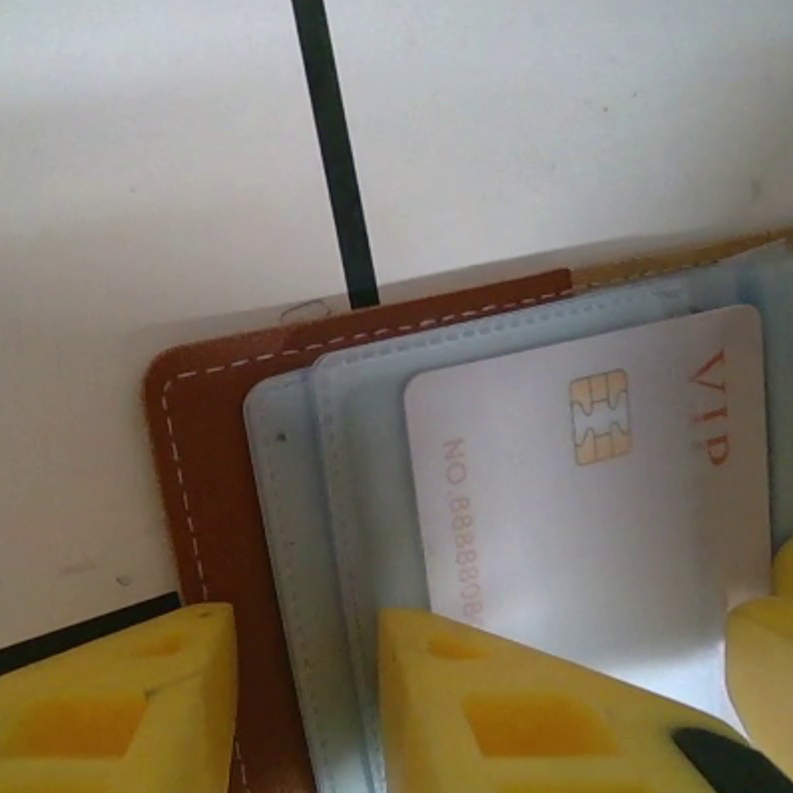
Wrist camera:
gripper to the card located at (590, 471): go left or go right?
Right
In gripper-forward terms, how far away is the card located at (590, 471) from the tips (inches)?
About 0.6 inches
